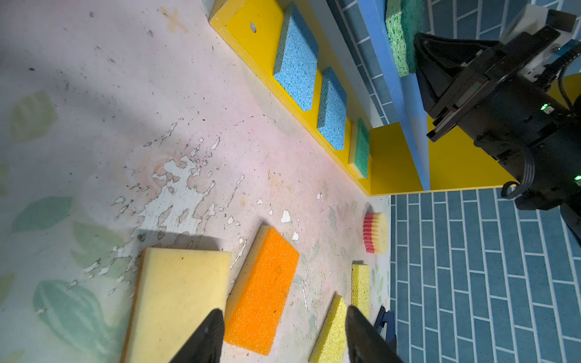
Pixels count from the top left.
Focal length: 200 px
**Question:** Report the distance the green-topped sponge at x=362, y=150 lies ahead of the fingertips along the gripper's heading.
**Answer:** roughly 39.6 cm

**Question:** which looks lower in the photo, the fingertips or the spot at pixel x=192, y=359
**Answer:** the spot at pixel x=192, y=359

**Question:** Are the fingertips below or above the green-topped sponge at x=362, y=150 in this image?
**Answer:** below

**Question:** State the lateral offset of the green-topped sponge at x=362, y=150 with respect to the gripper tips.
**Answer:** right: 18.7 cm

